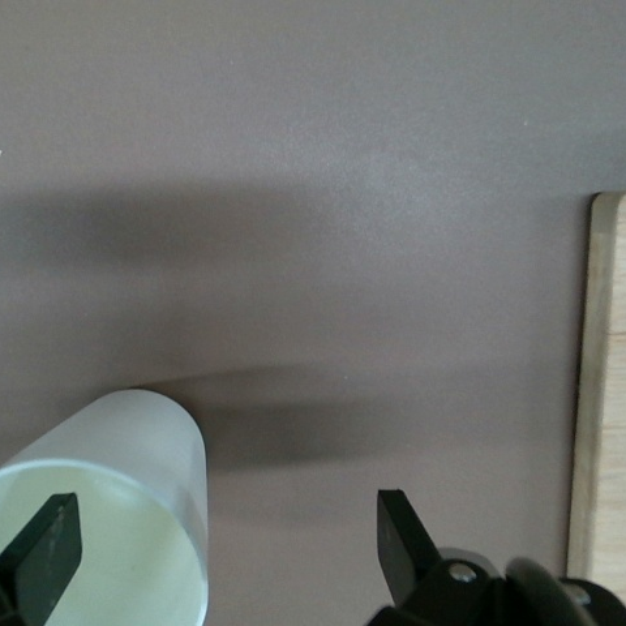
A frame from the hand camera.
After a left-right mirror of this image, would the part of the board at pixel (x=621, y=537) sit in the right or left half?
left
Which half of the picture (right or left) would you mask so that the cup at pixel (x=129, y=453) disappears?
left
